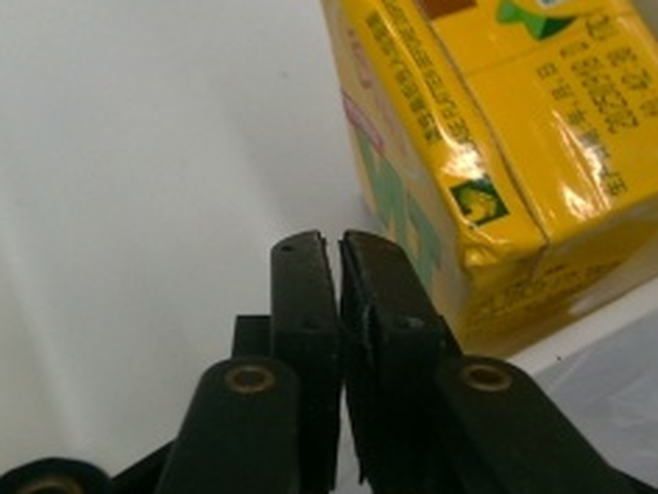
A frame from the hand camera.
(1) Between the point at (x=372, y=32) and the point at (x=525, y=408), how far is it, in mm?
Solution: 60mm.
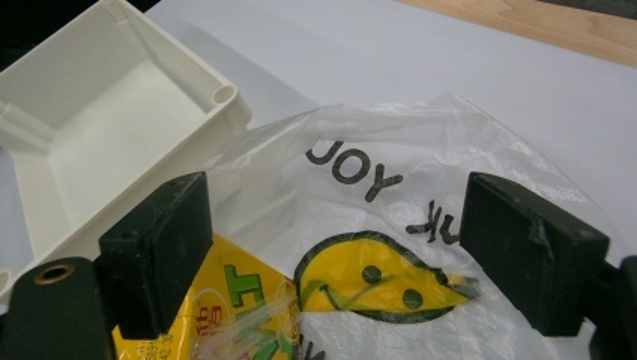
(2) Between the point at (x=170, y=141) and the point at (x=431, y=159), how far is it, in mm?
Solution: 251mm.
